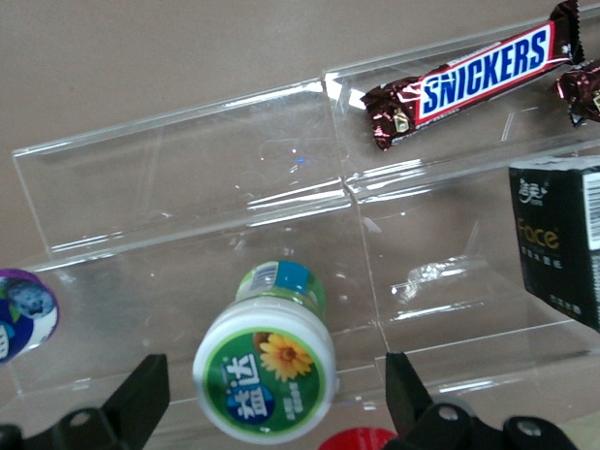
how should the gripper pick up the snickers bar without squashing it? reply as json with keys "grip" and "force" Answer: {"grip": "across the narrow width, near the middle of the bar", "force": "gentle"}
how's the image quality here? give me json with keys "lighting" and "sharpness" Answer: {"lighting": "fairly dim, with bright reflections on the clear plastic", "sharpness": "a bit soft and grainy"}
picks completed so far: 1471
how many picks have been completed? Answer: 1471 picks
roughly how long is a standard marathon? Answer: about 42.2 km
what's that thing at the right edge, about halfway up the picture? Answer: it's a black box with the word "face" printed on it.
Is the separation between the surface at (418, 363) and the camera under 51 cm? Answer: yep
